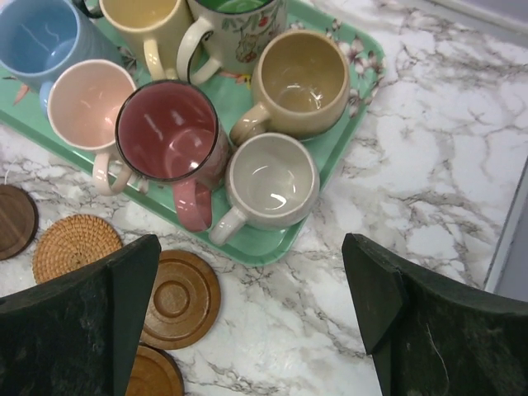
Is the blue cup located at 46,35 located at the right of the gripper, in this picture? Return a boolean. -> False
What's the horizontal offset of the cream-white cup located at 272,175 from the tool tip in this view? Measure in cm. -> 1.8 cm right
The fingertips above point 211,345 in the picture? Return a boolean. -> True
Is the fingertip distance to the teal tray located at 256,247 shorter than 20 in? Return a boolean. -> True
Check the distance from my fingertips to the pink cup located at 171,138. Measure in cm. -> About 25.3 cm
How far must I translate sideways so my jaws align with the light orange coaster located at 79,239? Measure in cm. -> 20.8 cm left
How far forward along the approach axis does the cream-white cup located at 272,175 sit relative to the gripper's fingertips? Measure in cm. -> About 17.7 cm
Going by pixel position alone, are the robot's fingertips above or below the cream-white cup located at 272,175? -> Below
